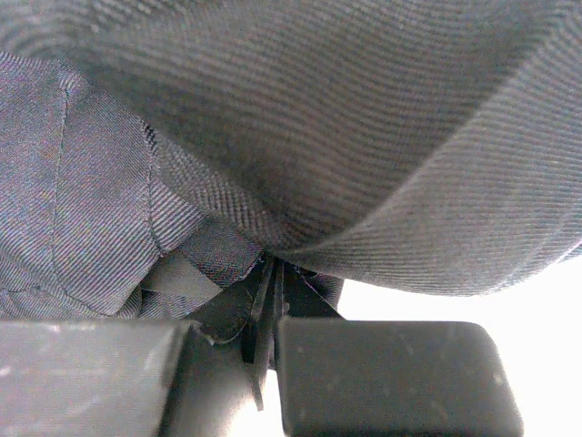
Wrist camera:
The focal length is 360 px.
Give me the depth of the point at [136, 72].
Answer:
2.4 inches.
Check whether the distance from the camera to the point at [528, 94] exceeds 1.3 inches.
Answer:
Yes.
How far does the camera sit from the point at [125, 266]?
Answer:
4.1 inches.
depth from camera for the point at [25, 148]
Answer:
4.3 inches.
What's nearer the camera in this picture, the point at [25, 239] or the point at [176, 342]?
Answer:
The point at [176, 342].
